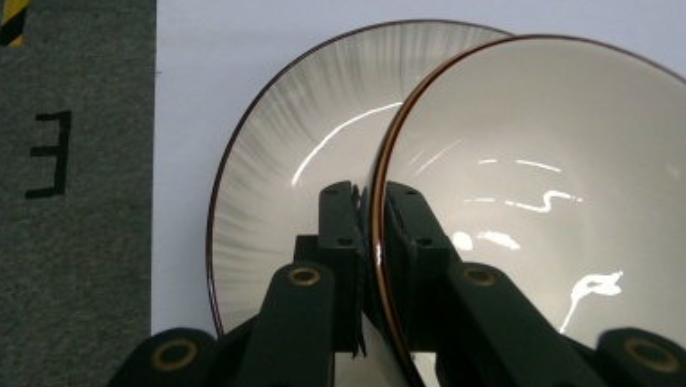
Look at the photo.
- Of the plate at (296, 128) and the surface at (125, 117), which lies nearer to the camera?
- The plate at (296, 128) is nearer the lens.
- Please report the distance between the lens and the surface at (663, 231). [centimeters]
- 13.8 cm.
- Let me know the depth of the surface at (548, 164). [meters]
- Approximately 0.153 m.
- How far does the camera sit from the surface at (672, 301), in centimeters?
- Maybe 13.0 cm.
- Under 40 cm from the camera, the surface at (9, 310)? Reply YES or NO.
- NO
